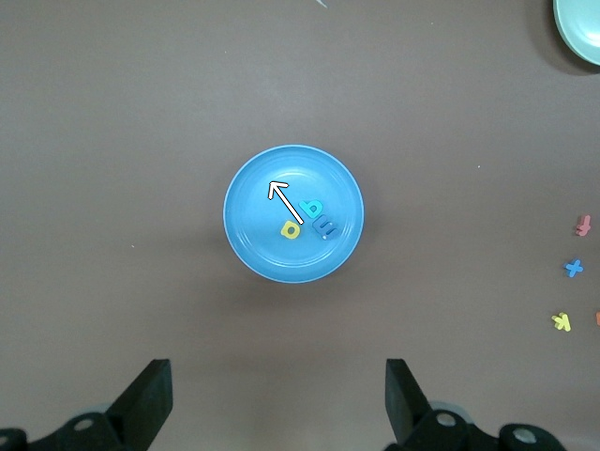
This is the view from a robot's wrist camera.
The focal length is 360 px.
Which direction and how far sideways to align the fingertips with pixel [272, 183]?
3 centimetres left.
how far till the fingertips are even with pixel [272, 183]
About 37 centimetres.
